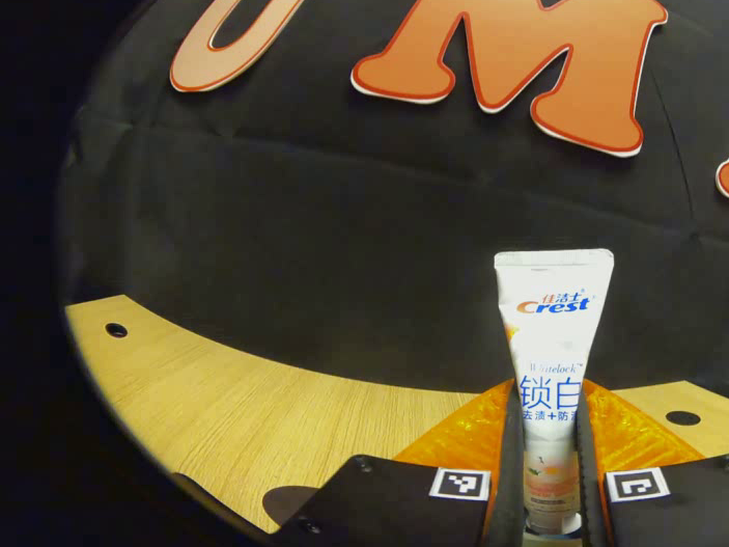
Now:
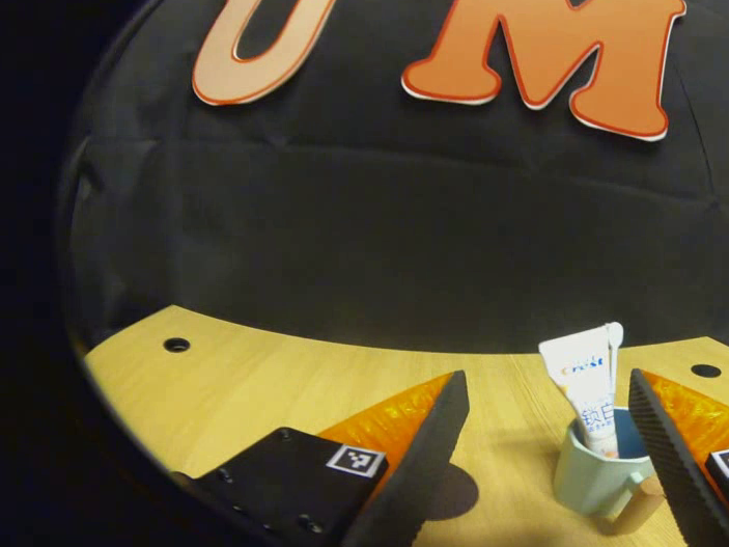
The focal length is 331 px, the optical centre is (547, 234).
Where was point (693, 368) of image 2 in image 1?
[668, 415]
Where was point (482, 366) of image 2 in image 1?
[423, 403]
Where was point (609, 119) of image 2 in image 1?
[575, 129]
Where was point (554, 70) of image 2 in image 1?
[515, 71]
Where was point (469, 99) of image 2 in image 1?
[418, 97]
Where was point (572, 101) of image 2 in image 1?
[534, 106]
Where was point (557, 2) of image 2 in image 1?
[527, 2]
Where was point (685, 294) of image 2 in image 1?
[660, 334]
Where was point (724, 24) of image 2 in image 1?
[708, 38]
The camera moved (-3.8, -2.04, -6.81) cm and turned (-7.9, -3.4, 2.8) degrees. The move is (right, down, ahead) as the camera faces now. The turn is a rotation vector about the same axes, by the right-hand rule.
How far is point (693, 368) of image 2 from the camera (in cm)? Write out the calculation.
Same point in image 1: (668, 415)
Lens distortion: too large to triangulate
Depth by eye ≈ 51.9 cm
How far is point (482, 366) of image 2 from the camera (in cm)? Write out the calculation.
Same point in image 1: (423, 403)
Lens distortion: too large to triangulate
Depth by eye ≈ 48.7 cm
